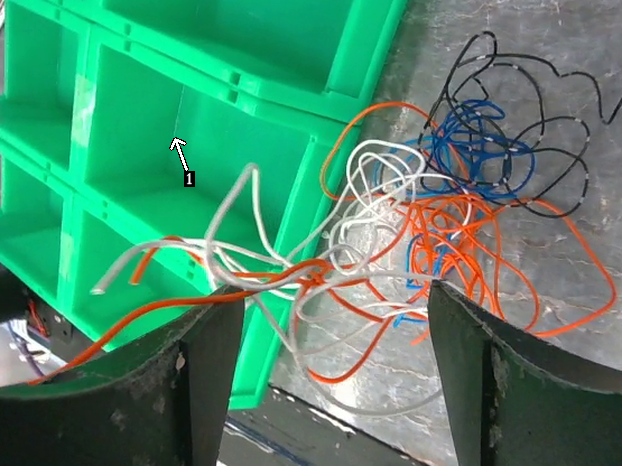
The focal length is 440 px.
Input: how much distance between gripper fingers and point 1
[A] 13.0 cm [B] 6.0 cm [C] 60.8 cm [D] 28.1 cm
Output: [D]
